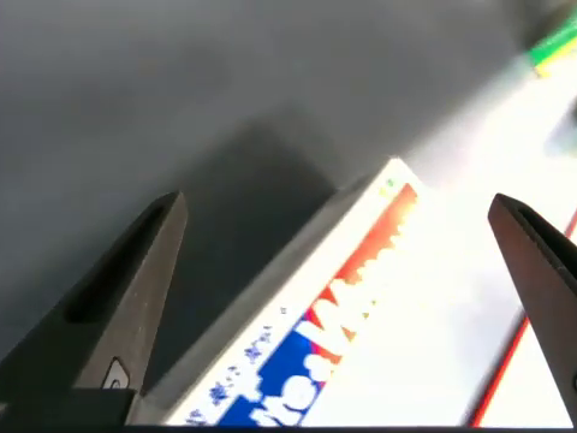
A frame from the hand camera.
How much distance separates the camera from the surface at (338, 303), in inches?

Its depth is about 5.8 inches.

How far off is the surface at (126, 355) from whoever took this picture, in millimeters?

The surface at (126, 355) sits about 84 millimeters away.

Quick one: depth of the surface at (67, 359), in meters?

Approximately 0.069 meters.

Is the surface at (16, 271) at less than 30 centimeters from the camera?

yes

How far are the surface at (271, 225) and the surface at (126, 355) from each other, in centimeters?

My estimate is 11.7 centimeters.

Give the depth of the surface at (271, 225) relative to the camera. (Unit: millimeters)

195 millimeters or so.

